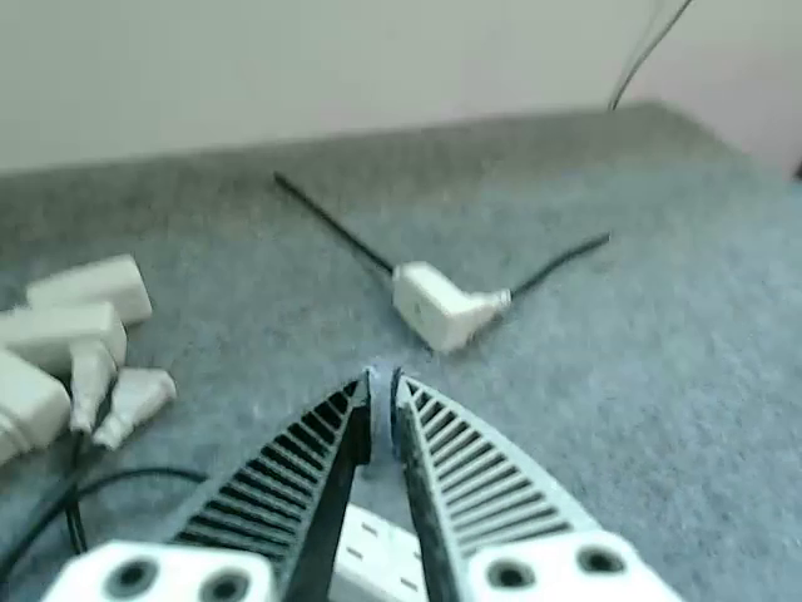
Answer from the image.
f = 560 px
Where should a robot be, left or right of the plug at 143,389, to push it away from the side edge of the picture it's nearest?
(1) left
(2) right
1
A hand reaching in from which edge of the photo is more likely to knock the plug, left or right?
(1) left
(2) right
1
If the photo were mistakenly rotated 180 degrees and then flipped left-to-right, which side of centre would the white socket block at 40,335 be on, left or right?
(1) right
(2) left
2
